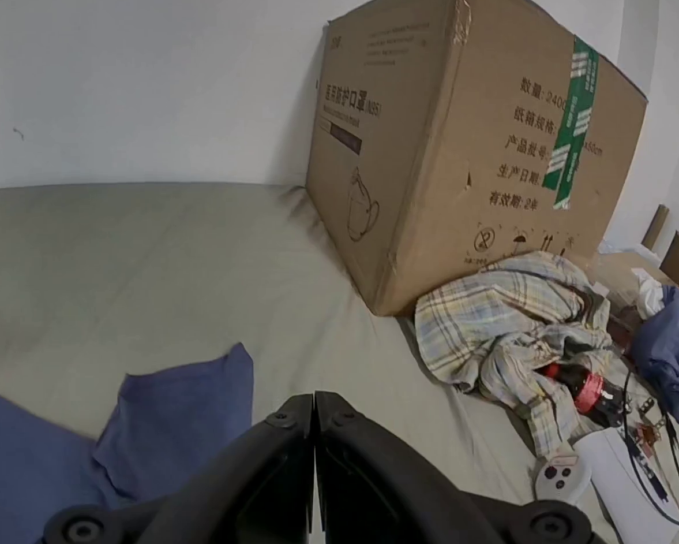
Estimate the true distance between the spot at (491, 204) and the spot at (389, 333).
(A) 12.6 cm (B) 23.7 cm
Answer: (B) 23.7 cm
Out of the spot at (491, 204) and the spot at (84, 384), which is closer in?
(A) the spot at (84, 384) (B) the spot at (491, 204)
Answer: (A) the spot at (84, 384)
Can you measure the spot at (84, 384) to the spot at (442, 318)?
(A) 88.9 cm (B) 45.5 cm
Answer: (B) 45.5 cm
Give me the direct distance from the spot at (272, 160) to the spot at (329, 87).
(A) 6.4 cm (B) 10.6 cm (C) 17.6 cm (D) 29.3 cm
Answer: (D) 29.3 cm
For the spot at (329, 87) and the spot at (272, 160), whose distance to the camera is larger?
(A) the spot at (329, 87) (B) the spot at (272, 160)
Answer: (B) the spot at (272, 160)
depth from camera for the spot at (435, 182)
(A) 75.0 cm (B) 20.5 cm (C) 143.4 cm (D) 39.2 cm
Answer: (D) 39.2 cm
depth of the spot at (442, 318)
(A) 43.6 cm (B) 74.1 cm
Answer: (A) 43.6 cm
